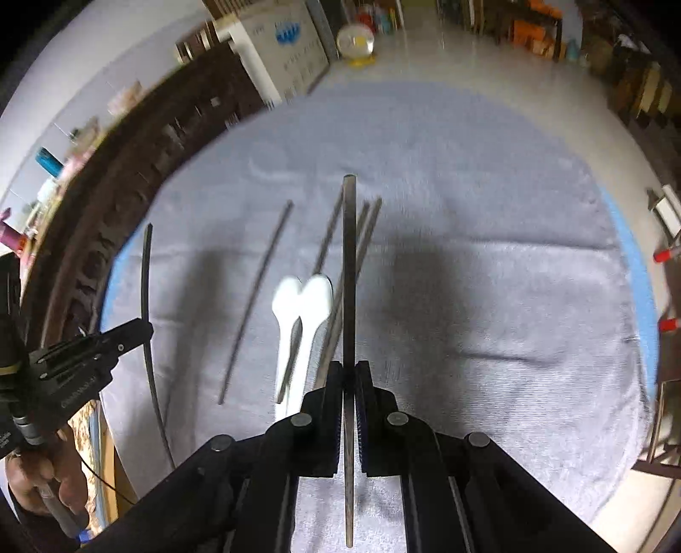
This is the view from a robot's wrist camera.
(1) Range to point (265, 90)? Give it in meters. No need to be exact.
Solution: ~1.14 m
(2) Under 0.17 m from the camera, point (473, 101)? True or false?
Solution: false
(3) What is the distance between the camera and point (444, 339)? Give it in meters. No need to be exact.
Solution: ~0.21 m
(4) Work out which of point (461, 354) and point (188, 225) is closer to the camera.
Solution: point (461, 354)
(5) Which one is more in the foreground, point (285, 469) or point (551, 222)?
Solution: point (285, 469)
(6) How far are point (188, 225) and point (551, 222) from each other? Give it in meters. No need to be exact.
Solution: ~0.51 m
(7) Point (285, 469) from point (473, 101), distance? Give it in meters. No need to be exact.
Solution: ~0.52 m
